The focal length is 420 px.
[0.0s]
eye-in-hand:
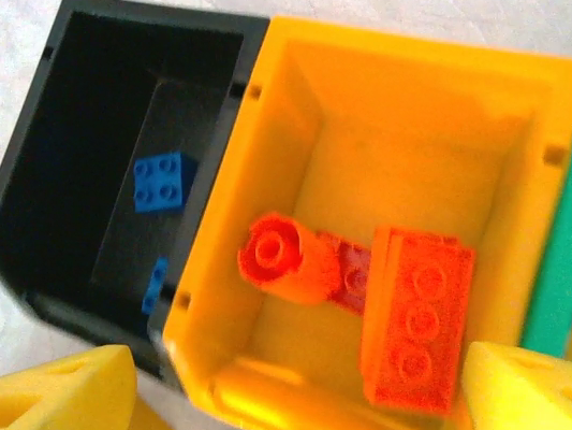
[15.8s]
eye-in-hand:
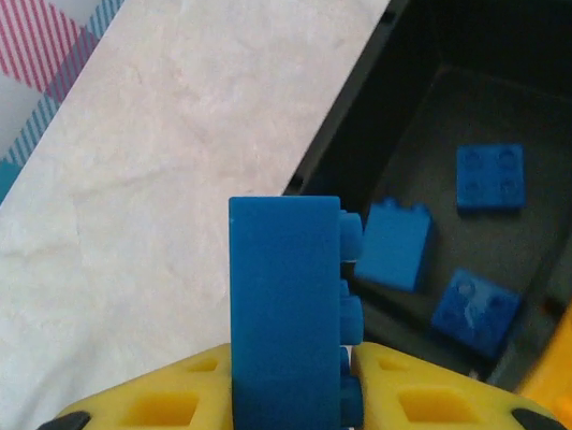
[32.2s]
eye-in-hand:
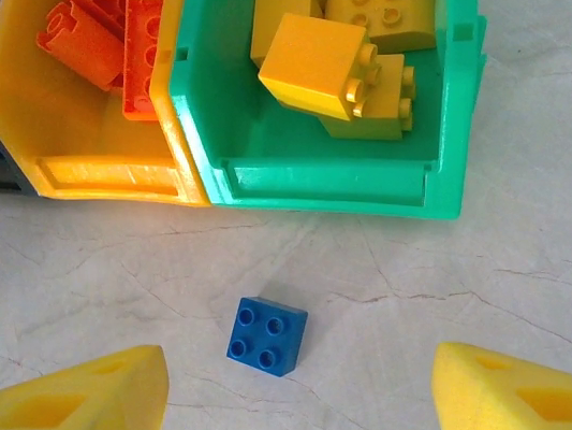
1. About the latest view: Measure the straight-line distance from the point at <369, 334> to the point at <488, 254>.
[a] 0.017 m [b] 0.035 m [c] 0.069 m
c
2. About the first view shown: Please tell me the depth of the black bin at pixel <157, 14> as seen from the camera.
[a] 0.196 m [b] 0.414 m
a
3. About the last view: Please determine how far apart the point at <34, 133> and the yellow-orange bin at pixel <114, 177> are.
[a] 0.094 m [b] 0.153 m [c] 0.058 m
c
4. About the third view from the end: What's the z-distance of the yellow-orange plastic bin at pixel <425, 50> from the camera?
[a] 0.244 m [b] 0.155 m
b
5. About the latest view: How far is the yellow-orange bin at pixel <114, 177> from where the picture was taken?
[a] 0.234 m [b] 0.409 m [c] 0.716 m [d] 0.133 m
a
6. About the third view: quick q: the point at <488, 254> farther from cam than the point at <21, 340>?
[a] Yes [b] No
b
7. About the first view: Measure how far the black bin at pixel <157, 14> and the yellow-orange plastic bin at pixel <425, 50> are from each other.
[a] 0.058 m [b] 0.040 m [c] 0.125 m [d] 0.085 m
c
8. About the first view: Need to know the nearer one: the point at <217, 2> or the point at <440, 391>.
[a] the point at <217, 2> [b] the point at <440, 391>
b
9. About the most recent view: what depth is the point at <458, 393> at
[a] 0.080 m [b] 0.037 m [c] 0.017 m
a
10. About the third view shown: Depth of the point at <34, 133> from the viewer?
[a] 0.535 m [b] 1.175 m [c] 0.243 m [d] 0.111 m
c
